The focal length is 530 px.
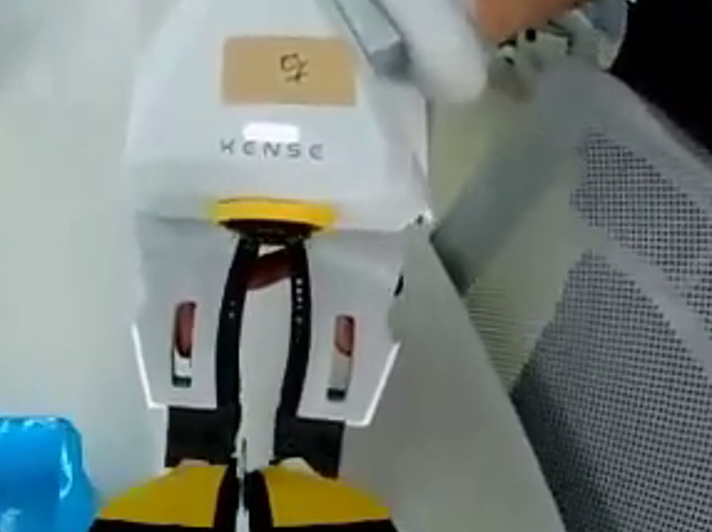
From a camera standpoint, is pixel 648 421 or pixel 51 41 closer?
pixel 648 421

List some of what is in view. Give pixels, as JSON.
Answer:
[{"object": "mesh chair", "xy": [705, 379]}]

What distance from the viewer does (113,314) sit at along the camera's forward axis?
28.4 centimetres

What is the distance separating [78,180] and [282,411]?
0.304 metres

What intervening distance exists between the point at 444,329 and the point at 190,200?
23.6cm

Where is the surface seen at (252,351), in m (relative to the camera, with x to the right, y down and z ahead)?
(-0.056, 0.048, 0.286)

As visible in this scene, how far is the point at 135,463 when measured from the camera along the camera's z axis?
0.224 meters

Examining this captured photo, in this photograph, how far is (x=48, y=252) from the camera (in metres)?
0.309

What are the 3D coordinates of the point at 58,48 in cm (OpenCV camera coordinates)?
(-36.6, -27.8, 54.6)

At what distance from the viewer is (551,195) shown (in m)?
0.318

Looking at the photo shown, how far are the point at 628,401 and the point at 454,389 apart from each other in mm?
102

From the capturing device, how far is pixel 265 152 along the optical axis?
0.311 feet

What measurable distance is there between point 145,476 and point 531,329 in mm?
240

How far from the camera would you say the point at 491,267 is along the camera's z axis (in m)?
0.355

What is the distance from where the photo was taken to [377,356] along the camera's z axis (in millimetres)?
164

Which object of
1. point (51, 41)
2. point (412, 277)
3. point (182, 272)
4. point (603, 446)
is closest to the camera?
point (182, 272)

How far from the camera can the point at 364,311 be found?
6.39 inches

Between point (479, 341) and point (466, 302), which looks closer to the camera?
point (479, 341)
